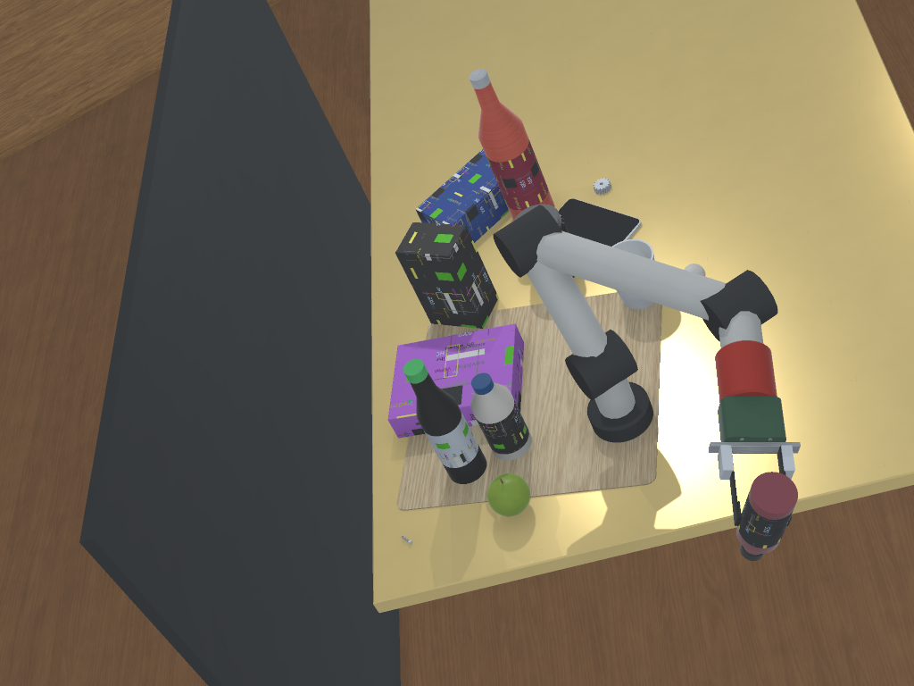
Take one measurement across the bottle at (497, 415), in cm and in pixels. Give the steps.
Physical size ~ 6.1 cm
Opposite edges: (479, 425), (517, 406)
Size in pixels = sqrt((517 - 479)**2 + (425 - 406)**2) = 42 px
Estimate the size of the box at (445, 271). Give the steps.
Physical size ~ 18.7 cm
Opposite edges: (423, 222), (470, 327)
Size in pixels = sqrt((470 - 423)**2 + (327 - 222)**2) = 115 px
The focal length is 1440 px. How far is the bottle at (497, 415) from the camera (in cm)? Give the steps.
Depth = focal length * physical size / size in pixels = 1440 * 6.1 / 42 = 209.1 cm
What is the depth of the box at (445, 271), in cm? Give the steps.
Depth = focal length * physical size / size in pixels = 1440 * 18.7 / 115 = 234.2 cm
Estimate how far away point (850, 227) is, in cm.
221.1
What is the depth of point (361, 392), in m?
3.27
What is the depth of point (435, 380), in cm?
221.8
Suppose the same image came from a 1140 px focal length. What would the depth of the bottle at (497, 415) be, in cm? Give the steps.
Depth = focal length * physical size / size in pixels = 1140 * 6.1 / 42 = 165.6 cm
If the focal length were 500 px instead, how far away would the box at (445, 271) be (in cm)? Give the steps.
Depth = focal length * physical size / size in pixels = 500 * 18.7 / 115 = 81.3 cm
